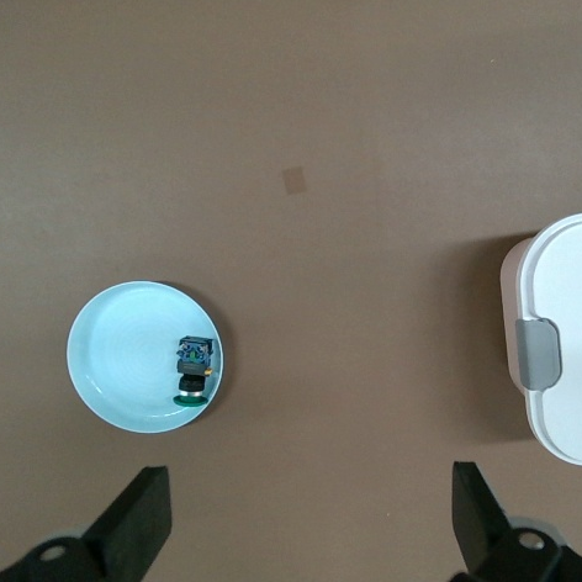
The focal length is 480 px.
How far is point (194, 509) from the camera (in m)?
0.61
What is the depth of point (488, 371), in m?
0.59
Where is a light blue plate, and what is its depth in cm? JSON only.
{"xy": [125, 334], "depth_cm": 57.5}
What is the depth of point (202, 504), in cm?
60.5
